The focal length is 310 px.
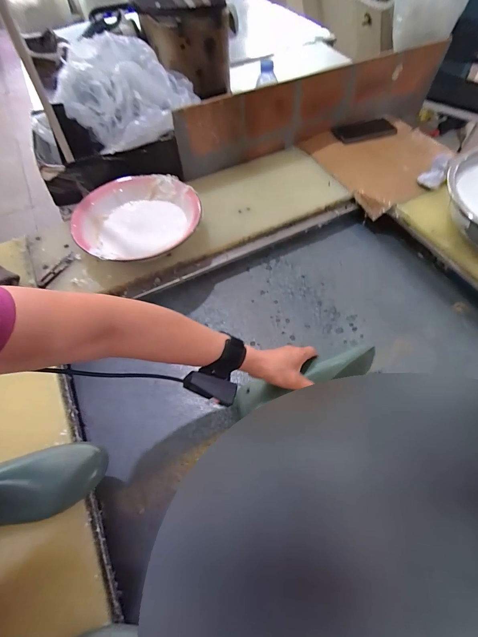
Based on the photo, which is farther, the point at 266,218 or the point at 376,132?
the point at 376,132

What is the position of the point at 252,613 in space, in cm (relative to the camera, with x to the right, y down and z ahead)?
(1.9, 41.3, 43.9)

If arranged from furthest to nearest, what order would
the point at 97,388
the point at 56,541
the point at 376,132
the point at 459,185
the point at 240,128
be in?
the point at 376,132 → the point at 240,128 → the point at 459,185 → the point at 97,388 → the point at 56,541

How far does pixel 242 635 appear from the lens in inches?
16.63

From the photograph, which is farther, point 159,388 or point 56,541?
point 159,388

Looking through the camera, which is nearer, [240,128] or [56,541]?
[56,541]

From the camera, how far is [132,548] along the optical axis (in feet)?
1.438

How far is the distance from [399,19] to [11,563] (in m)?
2.257

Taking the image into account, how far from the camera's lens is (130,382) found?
569mm

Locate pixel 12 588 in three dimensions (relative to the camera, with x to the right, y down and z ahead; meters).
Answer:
(-0.272, 0.325, 0.376)

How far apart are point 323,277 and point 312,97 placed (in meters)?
0.481

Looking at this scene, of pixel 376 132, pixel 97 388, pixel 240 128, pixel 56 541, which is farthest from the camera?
pixel 376 132

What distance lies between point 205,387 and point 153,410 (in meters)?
0.180

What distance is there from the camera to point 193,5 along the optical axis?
2.352 feet

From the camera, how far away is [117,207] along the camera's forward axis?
0.696 m

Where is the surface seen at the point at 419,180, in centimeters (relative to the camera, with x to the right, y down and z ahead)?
(42.4, -32.6, 73.8)

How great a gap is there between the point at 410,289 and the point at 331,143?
0.460 meters

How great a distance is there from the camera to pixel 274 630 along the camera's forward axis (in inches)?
16.57

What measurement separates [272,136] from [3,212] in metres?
2.180

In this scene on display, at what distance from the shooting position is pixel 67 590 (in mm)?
375

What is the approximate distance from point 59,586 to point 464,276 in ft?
2.712

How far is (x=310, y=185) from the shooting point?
77.6cm

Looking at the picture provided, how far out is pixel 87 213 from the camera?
2.118 feet
